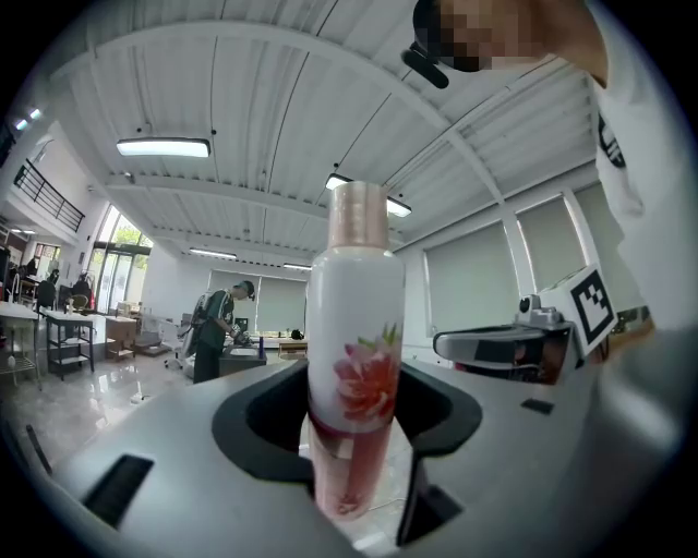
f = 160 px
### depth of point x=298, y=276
Somewhere near 19.7 feet.

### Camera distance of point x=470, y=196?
Roughly 6.8 feet from the viewpoint.

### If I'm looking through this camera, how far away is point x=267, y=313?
Looks like 17.6 feet.

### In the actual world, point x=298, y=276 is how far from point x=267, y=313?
Around 5.7 feet, point to point.

